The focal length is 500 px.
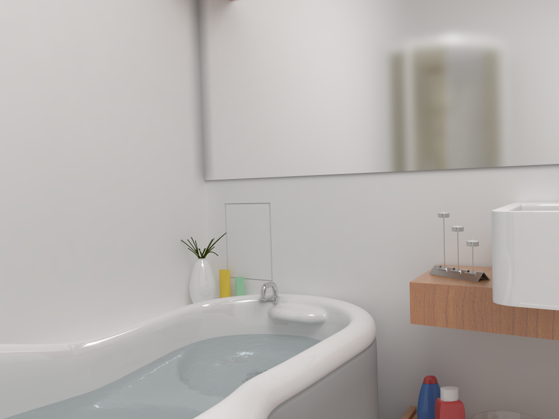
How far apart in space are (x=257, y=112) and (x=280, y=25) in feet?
1.18

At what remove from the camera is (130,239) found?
6.18ft

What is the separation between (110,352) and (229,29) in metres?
1.41

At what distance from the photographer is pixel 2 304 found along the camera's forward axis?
1460 mm

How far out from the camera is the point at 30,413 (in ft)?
4.19

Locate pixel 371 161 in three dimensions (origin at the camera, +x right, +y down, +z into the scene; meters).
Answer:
(0.34, -0.18, 1.85)

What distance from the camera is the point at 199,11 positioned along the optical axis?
2.23 m

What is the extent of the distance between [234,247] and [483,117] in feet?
3.74

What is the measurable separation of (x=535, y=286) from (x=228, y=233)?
137 cm

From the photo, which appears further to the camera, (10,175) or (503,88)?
(503,88)

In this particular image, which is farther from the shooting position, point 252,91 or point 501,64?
point 252,91

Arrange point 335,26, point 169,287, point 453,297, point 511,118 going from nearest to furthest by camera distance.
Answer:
point 453,297 → point 511,118 → point 335,26 → point 169,287

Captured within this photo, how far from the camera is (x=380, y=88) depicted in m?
1.82

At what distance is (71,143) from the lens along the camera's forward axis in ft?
5.47

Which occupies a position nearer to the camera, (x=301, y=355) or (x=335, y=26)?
(x=301, y=355)

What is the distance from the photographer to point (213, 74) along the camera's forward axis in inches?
86.8

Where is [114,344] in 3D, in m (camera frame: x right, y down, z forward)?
(-0.50, 0.41, 1.49)

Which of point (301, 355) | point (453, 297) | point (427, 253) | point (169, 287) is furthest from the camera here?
point (169, 287)

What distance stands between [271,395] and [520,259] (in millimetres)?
631

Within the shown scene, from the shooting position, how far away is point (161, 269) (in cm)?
203

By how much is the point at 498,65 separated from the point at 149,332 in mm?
1433

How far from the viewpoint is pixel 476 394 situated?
5.61ft

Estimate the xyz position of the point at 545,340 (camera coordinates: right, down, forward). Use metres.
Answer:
(0.85, 0.42, 1.59)
